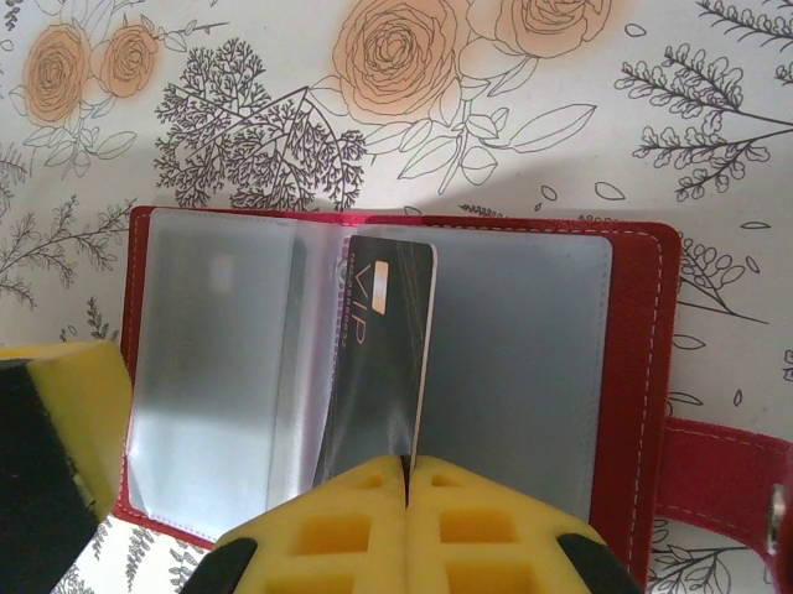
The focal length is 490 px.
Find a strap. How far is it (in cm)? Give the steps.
Pixel: (720, 470)
Edges: (711, 530), (733, 429)
Apparent span = sqrt((733 - 711)^2 + (530 - 429)^2) = 103 px
Real span: about 2.1 cm
Depth = focal length * real span / apparent span = 490 * 2.1 / 103 = 10.0 cm
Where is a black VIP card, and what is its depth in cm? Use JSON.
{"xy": [389, 285], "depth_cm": 10.2}
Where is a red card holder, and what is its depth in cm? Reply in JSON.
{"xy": [646, 248], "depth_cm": 10.4}
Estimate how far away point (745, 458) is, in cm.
9.6
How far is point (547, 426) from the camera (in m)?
0.109
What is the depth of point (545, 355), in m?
0.109
